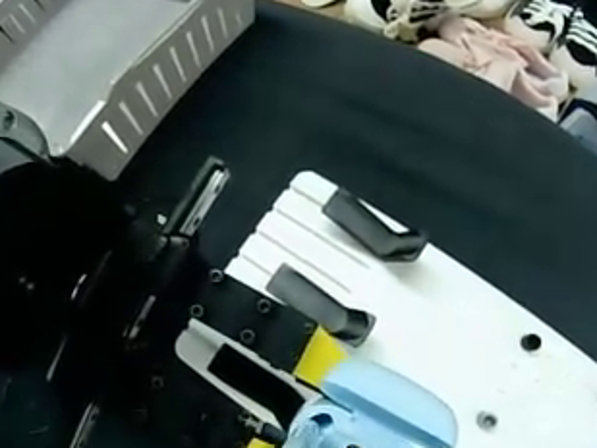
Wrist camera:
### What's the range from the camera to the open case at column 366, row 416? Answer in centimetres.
10.8

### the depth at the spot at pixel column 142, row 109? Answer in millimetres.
308

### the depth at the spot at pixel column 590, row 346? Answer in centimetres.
23.4

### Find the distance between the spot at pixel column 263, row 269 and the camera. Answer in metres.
0.272

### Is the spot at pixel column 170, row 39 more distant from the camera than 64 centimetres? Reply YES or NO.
NO

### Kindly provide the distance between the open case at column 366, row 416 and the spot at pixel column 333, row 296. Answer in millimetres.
153

